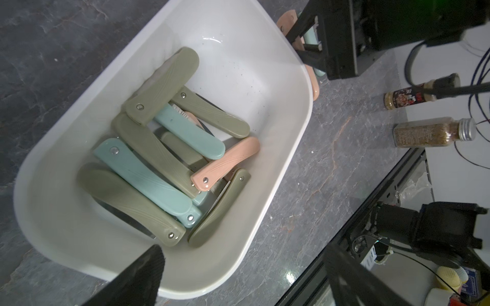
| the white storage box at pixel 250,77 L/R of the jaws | right |
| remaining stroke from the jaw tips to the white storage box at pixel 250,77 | 186 millimetres |
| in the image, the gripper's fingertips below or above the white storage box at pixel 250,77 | below |
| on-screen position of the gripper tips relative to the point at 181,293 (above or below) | above |
